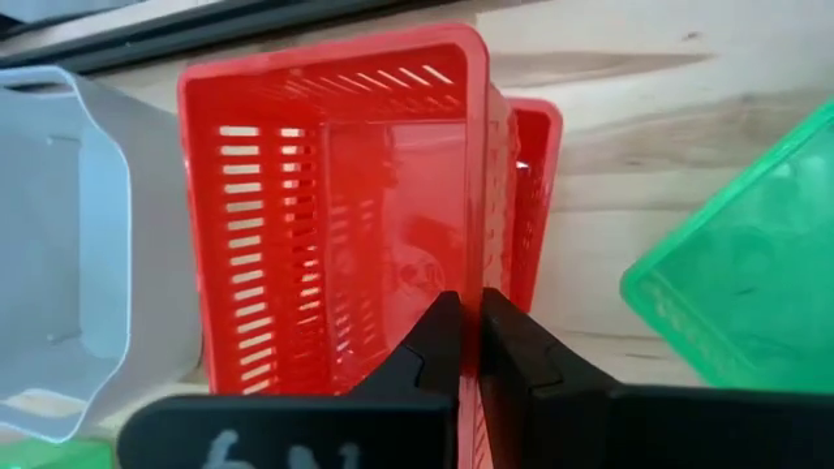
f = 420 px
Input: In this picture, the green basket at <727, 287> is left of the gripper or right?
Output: The answer is right.
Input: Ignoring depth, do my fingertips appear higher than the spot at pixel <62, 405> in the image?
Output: Yep.
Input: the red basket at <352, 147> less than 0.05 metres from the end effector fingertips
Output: Nope.
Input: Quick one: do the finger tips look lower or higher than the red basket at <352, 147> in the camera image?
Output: The finger tips are lower in the camera image.
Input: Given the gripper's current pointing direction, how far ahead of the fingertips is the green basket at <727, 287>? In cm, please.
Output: Roughly 7.4 centimetres.
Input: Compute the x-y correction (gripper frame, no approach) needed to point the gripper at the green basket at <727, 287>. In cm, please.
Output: Move 12.8 centimetres right and 3.2 centimetres down.
